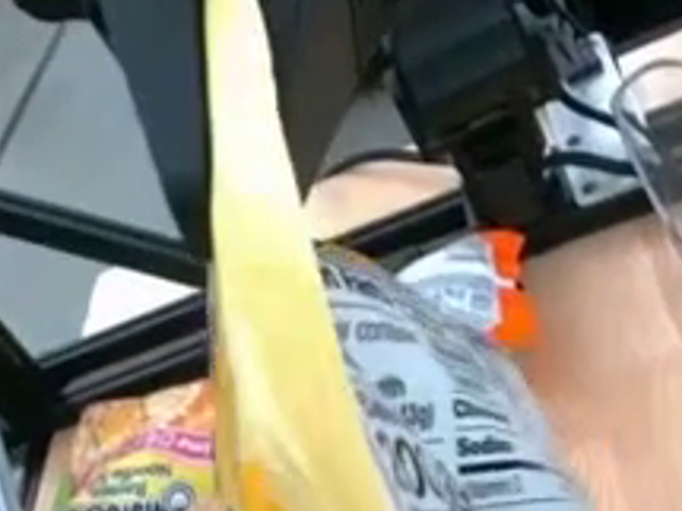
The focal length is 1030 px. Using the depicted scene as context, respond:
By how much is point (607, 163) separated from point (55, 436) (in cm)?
41.1

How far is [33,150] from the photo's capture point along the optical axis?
3.626m

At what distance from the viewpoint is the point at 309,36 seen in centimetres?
10.6

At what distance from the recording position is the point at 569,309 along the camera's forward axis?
0.585 metres

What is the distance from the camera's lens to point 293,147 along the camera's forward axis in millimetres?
106

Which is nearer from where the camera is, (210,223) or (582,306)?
(210,223)

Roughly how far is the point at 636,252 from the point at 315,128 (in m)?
0.516

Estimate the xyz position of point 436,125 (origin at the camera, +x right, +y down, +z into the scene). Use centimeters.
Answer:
(5.1, -7.0, 58.0)

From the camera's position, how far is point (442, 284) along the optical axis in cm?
57.8

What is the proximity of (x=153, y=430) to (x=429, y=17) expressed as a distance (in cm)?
28.0

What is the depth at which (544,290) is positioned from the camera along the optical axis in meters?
0.607

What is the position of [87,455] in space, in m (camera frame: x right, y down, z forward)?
(-0.160, 0.126, 0.629)

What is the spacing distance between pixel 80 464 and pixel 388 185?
298 millimetres

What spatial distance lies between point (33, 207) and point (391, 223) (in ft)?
0.759

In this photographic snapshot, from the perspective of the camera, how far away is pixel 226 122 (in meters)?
0.098

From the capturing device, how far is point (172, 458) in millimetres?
575

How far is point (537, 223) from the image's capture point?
0.626m

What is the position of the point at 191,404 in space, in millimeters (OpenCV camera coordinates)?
(-89, 90, 605)

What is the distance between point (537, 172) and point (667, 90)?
0.119 metres
